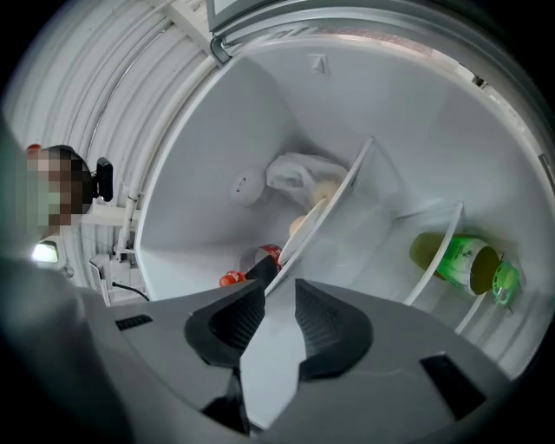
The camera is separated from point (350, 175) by 19.4 centimetres.
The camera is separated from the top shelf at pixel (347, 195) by 44.0 centimetres.
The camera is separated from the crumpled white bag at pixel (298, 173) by 31.5 centimetres.
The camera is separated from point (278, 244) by 51.8 centimetres.
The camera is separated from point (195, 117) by 15.3 centimetres.
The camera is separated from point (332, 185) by 29.8 centimetres.
